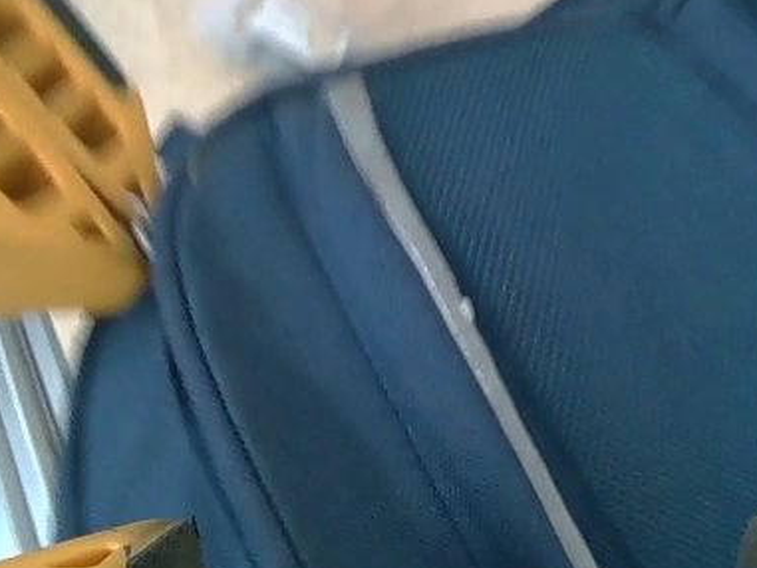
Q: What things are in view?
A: A dark blue fabric item with a grey stripe, orange-yellow gripper parts, some silvery metal bars and a blurry white object are in view.
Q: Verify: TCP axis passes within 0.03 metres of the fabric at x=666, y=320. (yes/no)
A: No.
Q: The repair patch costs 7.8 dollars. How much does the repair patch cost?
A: The repair patch costs 7.8 dollars.
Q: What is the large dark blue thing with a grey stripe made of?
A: Fabric
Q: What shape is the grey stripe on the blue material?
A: A long, narrow strip
